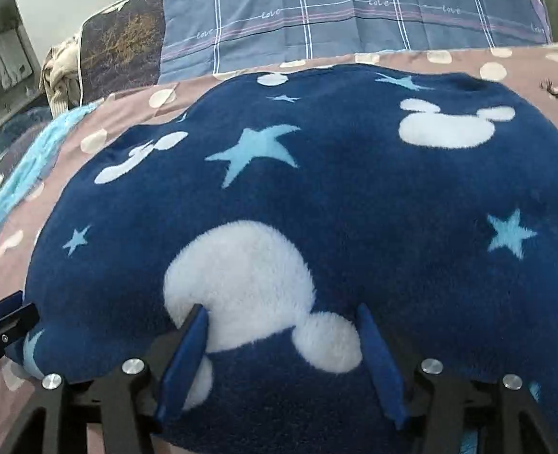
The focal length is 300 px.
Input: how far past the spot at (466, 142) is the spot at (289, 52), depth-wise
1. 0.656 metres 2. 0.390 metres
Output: 1. 0.656 metres
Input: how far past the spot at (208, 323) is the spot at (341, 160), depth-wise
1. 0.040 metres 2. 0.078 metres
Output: 1. 0.040 metres
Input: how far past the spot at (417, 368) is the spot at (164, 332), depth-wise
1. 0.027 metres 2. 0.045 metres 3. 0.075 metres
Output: 2. 0.045 metres
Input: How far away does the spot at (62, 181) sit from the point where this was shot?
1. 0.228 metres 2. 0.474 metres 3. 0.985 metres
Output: 2. 0.474 metres
